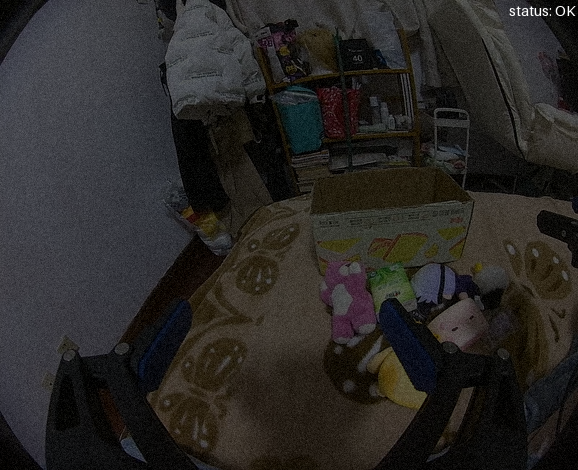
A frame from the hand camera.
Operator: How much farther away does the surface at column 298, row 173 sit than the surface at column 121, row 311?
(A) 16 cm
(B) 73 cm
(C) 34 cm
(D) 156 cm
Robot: (C)
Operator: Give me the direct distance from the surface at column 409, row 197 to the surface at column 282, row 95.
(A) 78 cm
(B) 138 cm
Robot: (A)
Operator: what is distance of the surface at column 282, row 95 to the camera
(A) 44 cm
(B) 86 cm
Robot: (B)
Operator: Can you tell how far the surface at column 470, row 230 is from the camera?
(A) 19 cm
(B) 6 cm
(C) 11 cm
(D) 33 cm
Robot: (D)
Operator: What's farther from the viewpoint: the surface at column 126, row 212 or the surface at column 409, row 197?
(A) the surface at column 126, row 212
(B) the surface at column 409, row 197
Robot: (A)
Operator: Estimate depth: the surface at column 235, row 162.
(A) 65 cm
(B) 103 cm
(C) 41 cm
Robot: (B)
